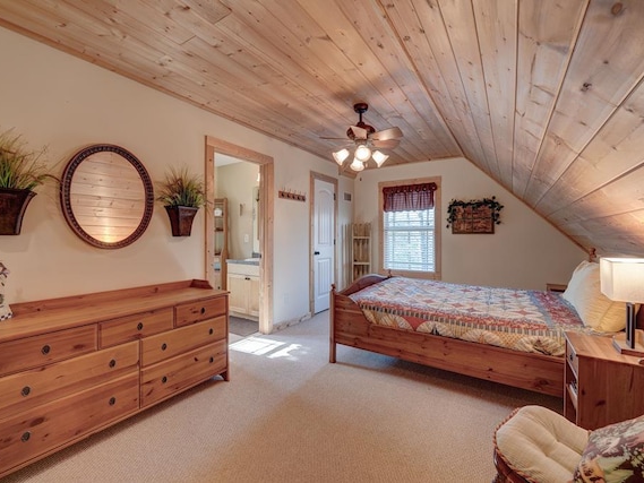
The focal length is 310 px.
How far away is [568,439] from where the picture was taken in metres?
1.28

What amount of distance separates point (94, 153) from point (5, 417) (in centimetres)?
174

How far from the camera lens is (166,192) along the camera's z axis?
2.81 meters

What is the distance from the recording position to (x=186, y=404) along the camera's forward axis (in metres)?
2.42

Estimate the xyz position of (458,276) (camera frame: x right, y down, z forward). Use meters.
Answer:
(2.23, 0.57, 5.03)

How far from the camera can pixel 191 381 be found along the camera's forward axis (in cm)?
250

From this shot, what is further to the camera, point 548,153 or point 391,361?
point 391,361

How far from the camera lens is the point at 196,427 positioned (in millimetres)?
2135

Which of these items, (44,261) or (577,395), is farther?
(44,261)

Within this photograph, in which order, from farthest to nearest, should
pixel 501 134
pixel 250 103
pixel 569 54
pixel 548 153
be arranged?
1. pixel 250 103
2. pixel 501 134
3. pixel 548 153
4. pixel 569 54

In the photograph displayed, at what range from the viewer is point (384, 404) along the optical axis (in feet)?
8.08

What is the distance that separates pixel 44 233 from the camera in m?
2.08

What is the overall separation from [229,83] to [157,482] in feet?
9.16

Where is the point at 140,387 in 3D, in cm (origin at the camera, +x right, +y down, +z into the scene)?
(-128, 103, 215)

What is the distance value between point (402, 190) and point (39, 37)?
4794 mm

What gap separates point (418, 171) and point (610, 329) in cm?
373

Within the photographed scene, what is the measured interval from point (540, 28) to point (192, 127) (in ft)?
9.47

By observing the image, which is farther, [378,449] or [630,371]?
[378,449]

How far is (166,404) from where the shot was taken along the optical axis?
7.91ft

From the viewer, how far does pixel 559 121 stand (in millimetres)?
1431

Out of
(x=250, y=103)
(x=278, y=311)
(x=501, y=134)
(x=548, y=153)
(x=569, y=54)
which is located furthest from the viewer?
(x=278, y=311)

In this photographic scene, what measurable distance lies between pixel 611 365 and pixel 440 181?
3.88m

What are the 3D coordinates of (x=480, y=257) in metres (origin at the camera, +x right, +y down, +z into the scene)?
(2.50, 0.25, 4.87)
